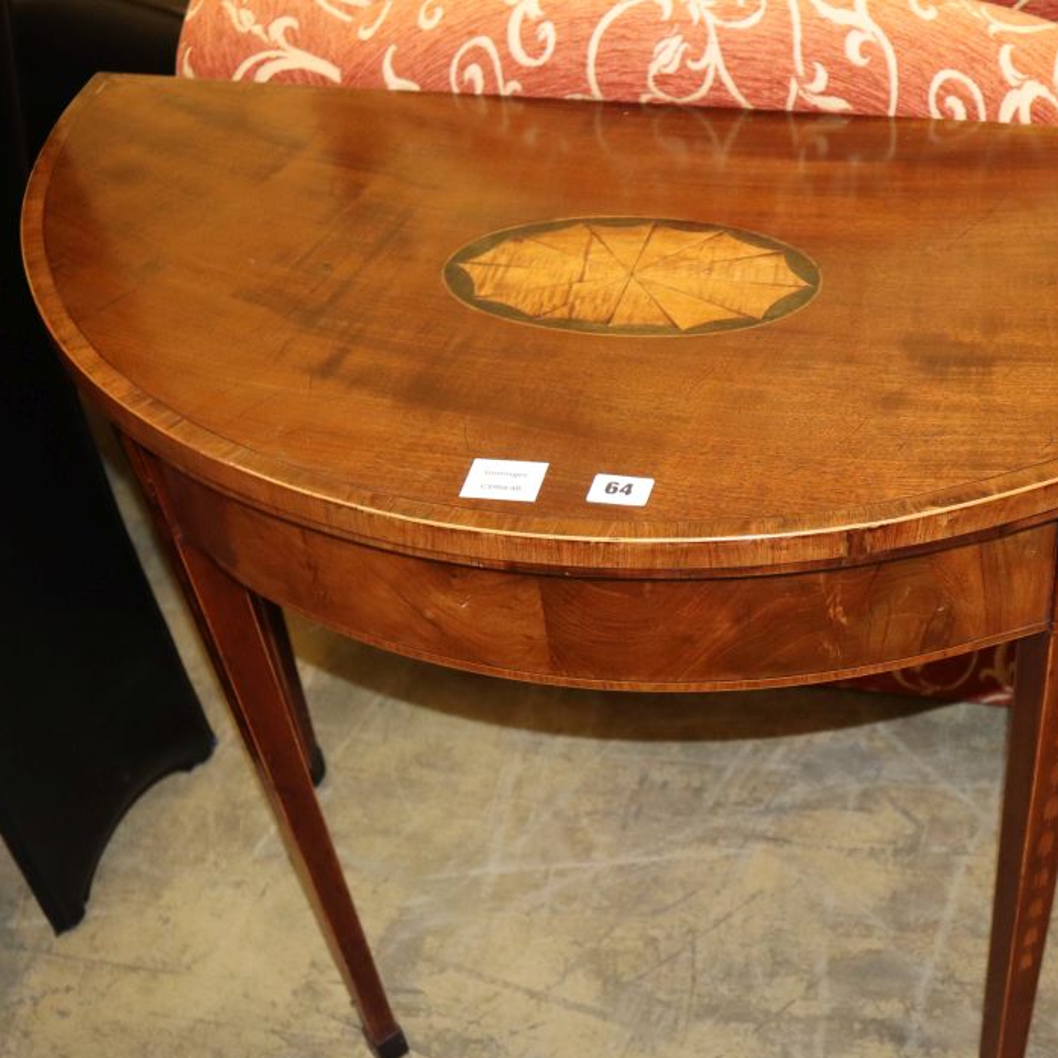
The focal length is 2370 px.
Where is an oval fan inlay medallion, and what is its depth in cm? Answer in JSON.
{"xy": [633, 277], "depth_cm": 157.6}
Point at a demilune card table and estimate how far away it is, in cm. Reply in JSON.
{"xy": [703, 406], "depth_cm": 143.4}
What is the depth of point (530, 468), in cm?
138.6
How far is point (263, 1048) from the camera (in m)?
1.992
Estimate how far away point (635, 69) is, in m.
1.841
